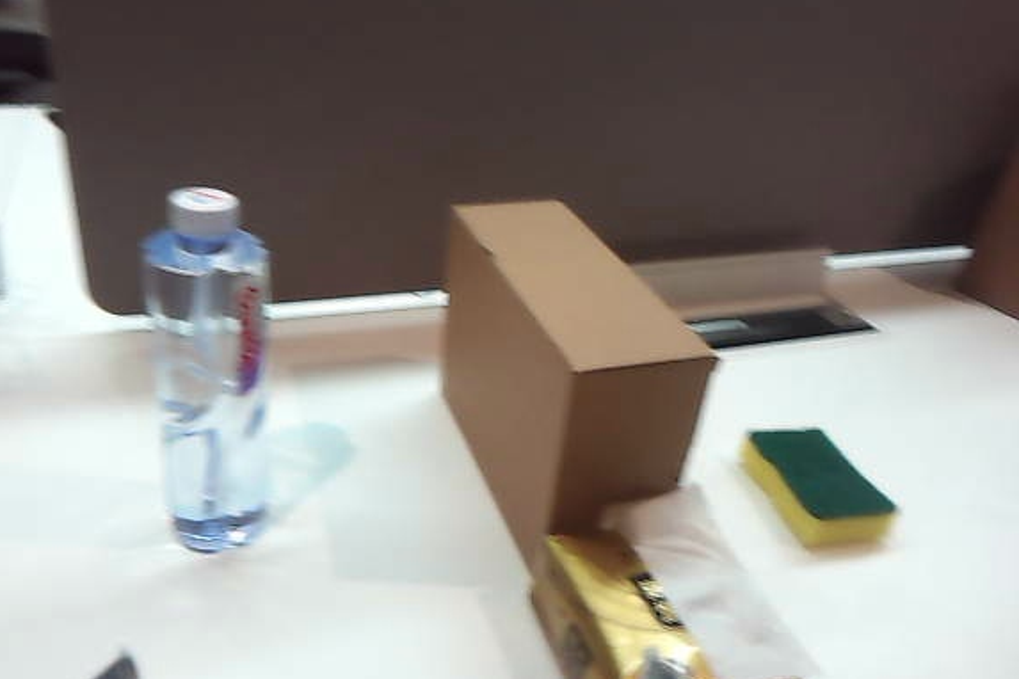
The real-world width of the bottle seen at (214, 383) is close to 6 cm.
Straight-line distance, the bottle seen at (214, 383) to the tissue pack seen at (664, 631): 28 cm.
